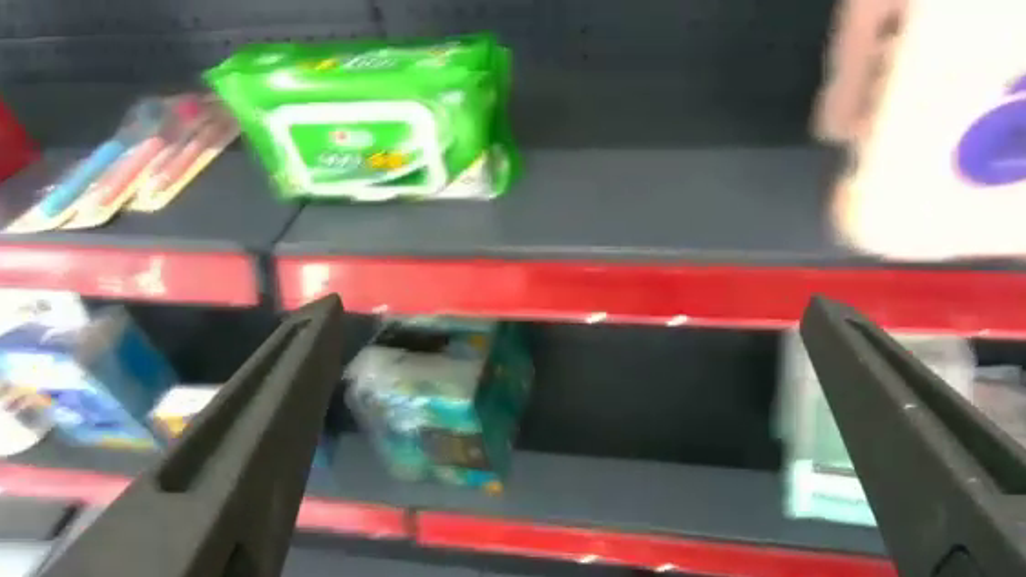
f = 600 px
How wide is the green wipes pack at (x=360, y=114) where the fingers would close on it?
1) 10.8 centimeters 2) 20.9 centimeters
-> 1)
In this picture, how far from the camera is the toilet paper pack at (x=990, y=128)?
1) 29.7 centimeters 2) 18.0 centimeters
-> 1)
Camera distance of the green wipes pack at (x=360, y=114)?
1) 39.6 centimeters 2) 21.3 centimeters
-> 1)
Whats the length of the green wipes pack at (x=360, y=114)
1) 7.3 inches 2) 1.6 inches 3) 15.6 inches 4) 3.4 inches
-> 1)
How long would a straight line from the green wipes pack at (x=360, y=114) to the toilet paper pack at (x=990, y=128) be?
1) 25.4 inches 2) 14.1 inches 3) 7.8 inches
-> 2)
